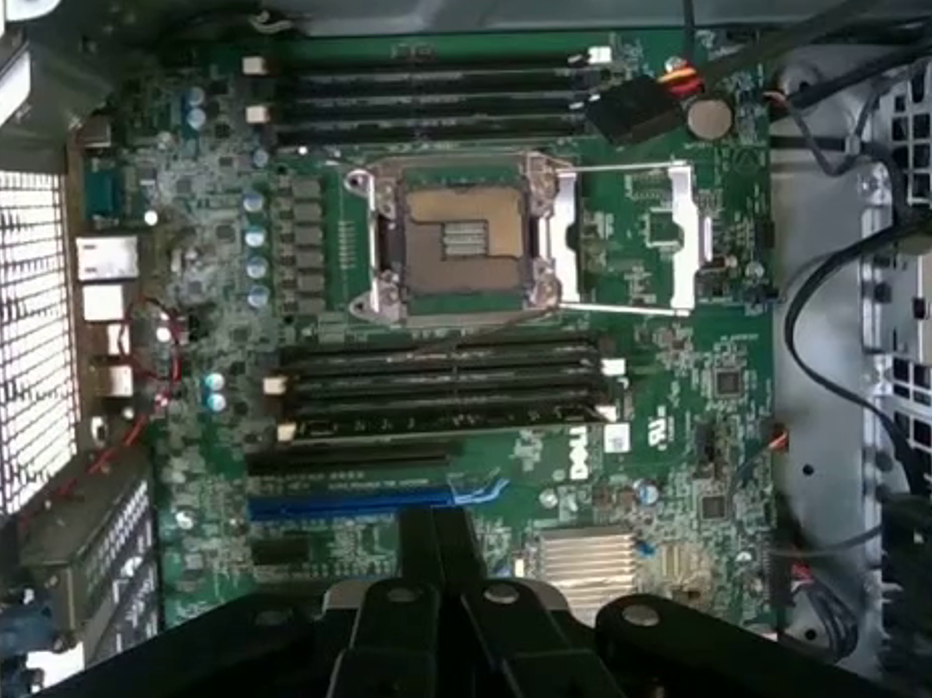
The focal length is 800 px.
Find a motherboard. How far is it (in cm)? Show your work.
Position in the image: (411, 292)
Edge pixels: (111, 329), (769, 329)
Span in pixels = 769 - 111 = 658 px
True span ~ 29.3 cm
Distance = focal length * true span / span in pixels = 800 * 29.3 / 658 = 35.6 cm
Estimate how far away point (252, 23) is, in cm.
31.7
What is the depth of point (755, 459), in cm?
36.4
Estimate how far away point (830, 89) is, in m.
0.365
